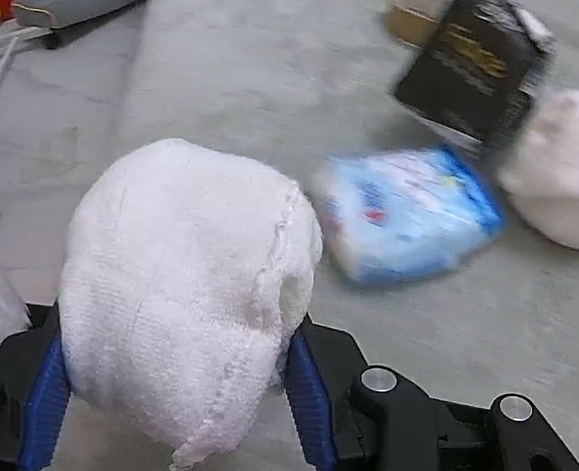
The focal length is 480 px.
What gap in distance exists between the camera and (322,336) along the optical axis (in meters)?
0.102

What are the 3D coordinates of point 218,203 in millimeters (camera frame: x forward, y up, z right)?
(106, 7, -16)

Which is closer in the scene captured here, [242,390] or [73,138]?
[242,390]

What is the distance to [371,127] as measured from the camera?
0.811ft

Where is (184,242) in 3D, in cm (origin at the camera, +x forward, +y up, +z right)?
(10.0, -0.2, -2.2)

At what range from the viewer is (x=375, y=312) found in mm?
184

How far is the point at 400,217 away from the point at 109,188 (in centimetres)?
11.8

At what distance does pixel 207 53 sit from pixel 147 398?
27.2cm

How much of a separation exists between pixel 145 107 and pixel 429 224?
0.195m

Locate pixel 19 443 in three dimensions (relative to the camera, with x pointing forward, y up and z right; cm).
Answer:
(6.3, -3.5, -4.0)

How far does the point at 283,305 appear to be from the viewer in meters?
0.099

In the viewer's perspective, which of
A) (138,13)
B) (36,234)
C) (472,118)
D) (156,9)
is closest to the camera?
(472,118)

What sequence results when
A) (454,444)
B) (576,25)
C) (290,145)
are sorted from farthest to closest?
(576,25), (290,145), (454,444)

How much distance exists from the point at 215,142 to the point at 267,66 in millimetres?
73

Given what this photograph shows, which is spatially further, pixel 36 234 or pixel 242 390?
pixel 36 234

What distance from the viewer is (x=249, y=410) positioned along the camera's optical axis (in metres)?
0.092

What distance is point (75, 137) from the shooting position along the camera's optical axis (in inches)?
36.08

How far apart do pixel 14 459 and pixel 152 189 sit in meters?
0.067

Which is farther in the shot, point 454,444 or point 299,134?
point 299,134

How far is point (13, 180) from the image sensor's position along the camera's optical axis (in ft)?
2.778

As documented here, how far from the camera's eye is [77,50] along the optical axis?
1.129 m

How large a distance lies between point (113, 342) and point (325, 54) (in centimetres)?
25.1

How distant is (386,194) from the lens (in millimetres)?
193
